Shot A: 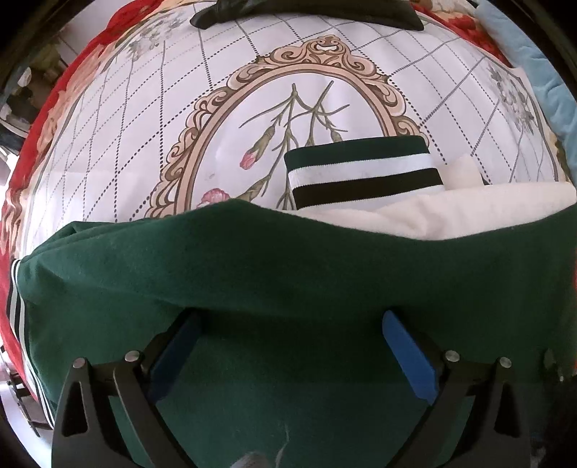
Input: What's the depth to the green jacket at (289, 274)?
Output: 9.4 centimetres
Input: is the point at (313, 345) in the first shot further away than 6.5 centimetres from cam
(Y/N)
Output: Y
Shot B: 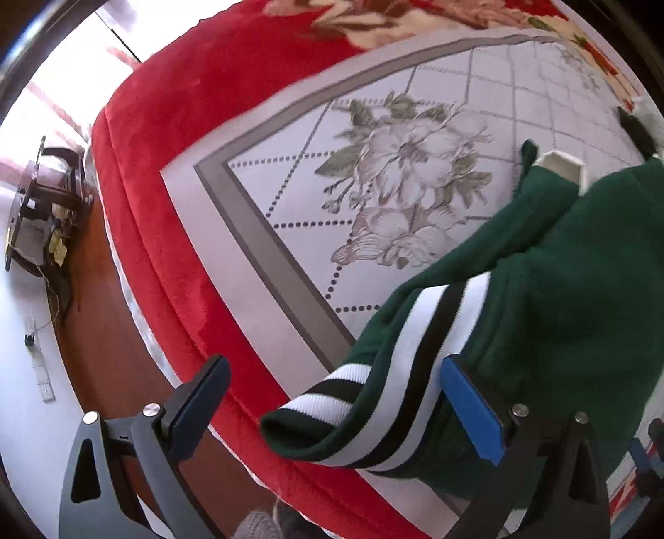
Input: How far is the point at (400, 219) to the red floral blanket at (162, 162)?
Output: 23.9 centimetres
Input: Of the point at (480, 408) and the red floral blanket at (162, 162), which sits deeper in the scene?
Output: the red floral blanket at (162, 162)
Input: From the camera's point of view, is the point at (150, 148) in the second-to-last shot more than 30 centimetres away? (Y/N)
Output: N
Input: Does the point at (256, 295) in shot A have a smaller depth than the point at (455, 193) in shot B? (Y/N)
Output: Y
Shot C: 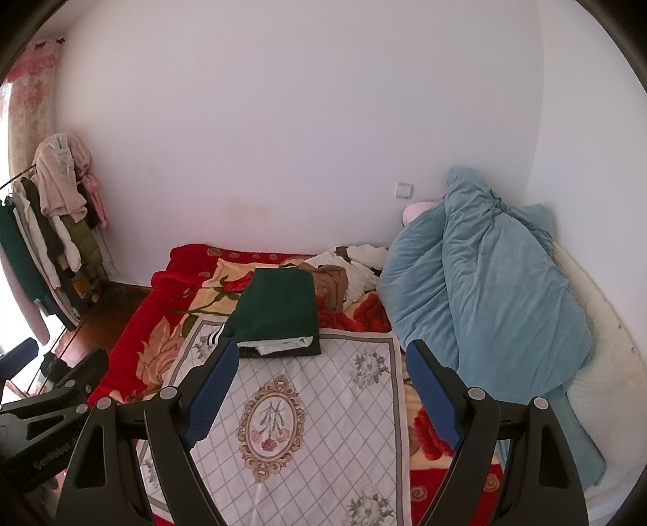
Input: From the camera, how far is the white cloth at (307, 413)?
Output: 74.8 centimetres
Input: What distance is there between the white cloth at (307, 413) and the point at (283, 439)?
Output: 13.0 centimetres
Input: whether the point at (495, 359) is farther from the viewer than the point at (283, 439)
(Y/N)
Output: N
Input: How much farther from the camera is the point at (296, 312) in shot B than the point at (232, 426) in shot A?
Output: 7.4 centimetres
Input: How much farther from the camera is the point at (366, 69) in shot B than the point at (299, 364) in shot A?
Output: 8.5 centimetres
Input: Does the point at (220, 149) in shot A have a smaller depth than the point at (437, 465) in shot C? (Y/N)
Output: Y
